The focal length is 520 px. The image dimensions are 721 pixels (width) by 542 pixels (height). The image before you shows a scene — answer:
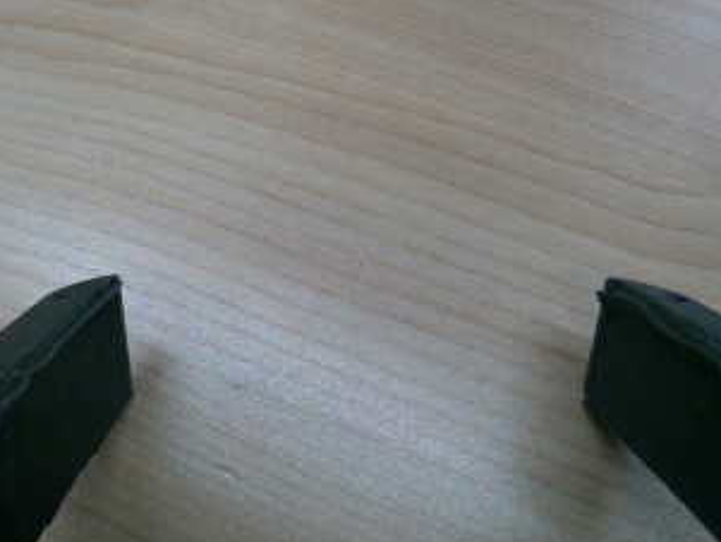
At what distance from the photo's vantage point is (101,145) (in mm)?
121

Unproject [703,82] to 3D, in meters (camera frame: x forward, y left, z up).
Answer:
(0.143, -0.088, 0.049)

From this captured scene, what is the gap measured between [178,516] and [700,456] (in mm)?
78

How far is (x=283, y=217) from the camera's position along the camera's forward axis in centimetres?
11.6

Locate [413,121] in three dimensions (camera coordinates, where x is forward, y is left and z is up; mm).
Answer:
(131, -13, 37)

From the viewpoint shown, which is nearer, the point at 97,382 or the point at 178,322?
the point at 97,382

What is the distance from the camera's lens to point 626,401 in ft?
0.264

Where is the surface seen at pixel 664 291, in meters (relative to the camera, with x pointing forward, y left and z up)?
(0.081, -0.045, -0.003)

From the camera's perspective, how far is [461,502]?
9.3cm

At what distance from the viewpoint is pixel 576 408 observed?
0.336 ft

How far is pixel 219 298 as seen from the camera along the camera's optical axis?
0.106 m

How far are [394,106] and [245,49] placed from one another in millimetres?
44

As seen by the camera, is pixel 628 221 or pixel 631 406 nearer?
pixel 631 406

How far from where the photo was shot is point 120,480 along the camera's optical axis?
89 mm

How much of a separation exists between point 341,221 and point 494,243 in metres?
0.034

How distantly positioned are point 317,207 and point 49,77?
0.268 feet

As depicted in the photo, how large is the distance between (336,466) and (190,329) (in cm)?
3.9

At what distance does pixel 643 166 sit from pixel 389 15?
77 millimetres

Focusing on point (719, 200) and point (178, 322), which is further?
point (719, 200)

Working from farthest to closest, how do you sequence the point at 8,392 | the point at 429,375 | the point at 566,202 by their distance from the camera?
the point at 566,202 → the point at 429,375 → the point at 8,392

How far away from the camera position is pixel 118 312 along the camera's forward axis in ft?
0.257

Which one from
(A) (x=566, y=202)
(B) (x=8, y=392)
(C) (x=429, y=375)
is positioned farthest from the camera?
(A) (x=566, y=202)

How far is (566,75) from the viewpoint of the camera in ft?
0.462
